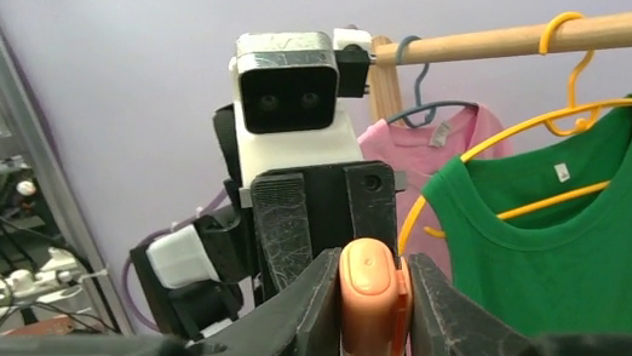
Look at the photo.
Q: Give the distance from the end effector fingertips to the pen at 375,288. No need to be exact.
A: Around 0.04 meters.
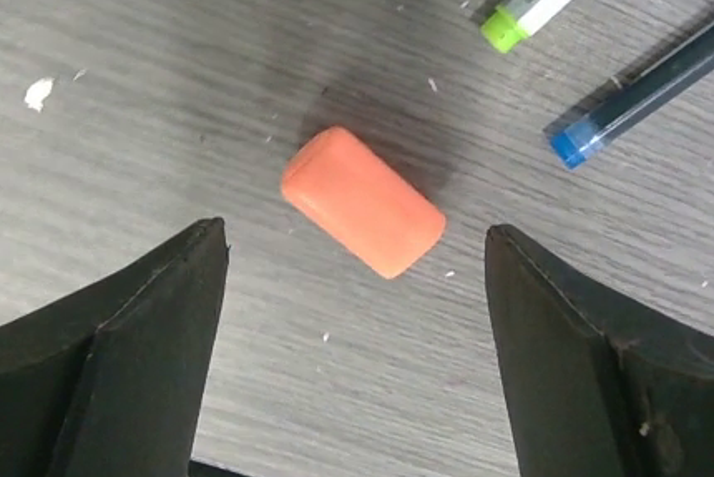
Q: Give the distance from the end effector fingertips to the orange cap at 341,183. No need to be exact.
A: Around 0.02 meters.
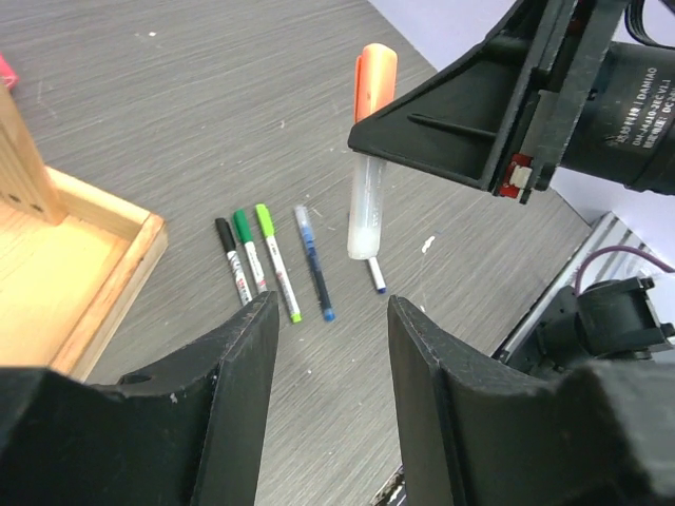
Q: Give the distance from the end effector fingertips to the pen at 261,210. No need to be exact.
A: Around 0.34 meters.
